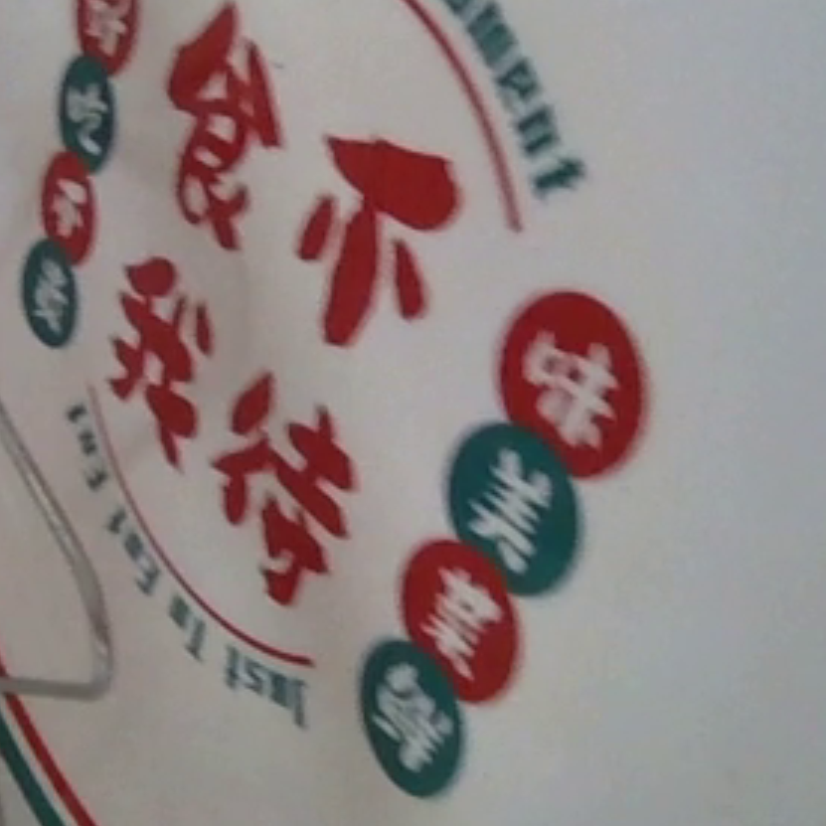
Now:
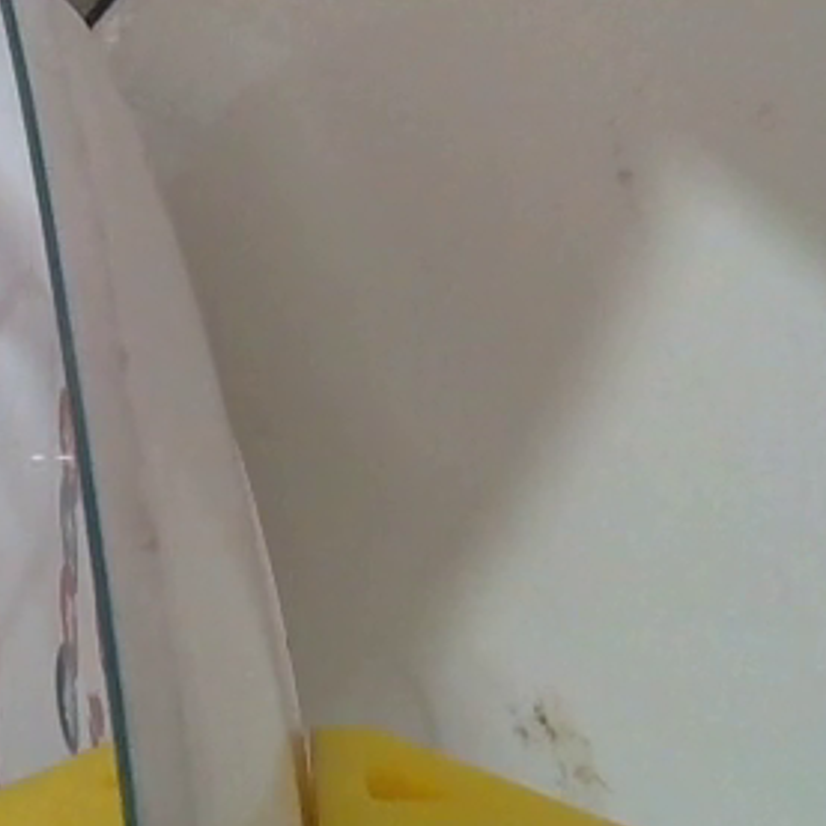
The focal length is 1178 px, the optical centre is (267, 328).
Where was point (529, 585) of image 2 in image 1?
hidden
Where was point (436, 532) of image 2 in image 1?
hidden
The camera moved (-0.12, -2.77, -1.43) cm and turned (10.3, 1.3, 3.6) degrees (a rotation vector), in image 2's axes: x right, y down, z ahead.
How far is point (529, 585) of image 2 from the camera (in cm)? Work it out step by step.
Match in image 1: hidden, so can't triangulate
Depth by eye ≈ 13.5 cm
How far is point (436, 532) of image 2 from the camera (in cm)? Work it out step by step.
Match in image 1: hidden, so can't triangulate
Depth by eye ≈ 14.6 cm
